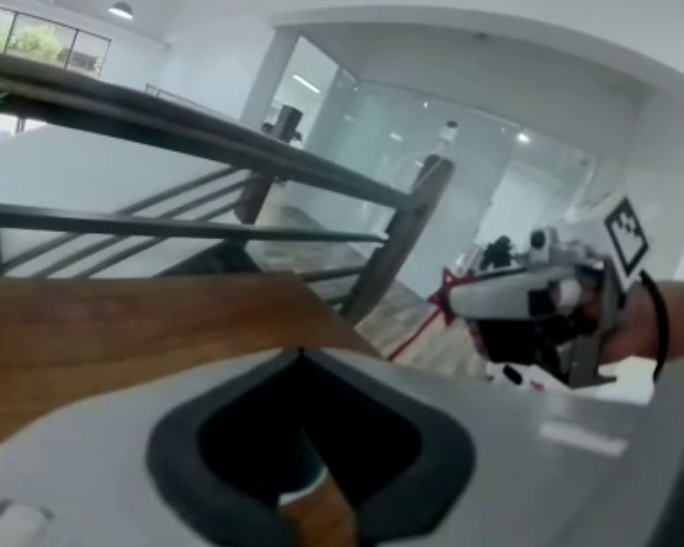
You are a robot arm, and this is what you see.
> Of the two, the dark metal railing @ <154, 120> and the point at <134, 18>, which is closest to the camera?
Going with the dark metal railing @ <154, 120>.
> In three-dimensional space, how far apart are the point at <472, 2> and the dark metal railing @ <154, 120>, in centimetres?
They're about 200.1 centimetres apart.
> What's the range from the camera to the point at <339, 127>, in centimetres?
Close to 418.1 centimetres.
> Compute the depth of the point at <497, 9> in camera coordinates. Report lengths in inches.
Looks like 41.4 inches.
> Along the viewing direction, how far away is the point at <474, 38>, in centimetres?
I'd say 241.7 centimetres.
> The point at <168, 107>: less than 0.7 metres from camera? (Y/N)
Y.
